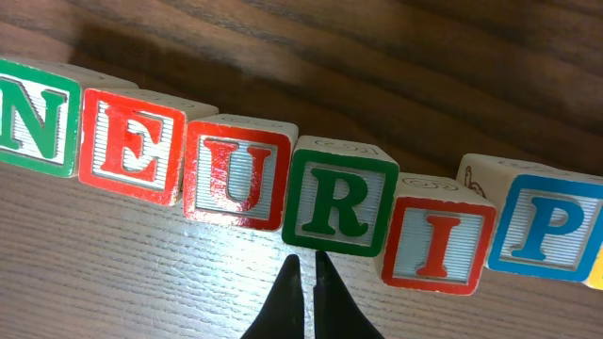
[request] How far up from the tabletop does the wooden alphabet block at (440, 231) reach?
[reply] Its top is 0.031 metres up.
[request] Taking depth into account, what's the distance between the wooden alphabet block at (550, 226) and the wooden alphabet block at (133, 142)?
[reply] Roughly 0.121 metres in a straight line.
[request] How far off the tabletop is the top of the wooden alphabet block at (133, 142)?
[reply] It reaches 0.030 metres.
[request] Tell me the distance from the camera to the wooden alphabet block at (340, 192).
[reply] The wooden alphabet block at (340, 192) sits about 0.087 metres away.
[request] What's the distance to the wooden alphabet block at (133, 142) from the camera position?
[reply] Depth: 0.087 metres.
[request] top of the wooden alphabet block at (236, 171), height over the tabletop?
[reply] It reaches 0.030 metres.
